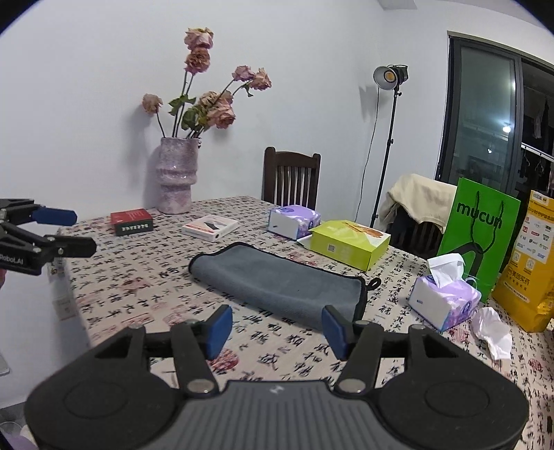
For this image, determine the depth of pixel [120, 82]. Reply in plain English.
The depth is 0.54 m.
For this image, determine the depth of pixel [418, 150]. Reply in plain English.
The depth is 1.65 m.
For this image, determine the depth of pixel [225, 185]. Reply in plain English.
The depth is 1.03 m.
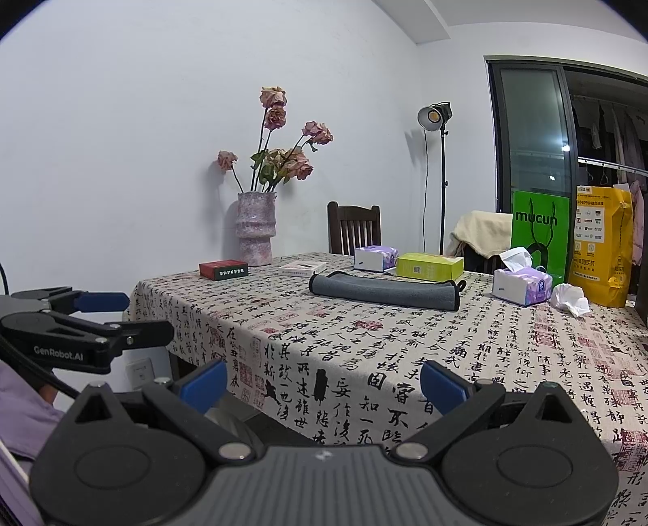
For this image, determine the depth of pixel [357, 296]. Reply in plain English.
The depth is 0.57 m.
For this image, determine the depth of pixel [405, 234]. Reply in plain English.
The depth is 1.95 m.
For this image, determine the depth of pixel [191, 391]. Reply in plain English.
The depth is 0.09 m.
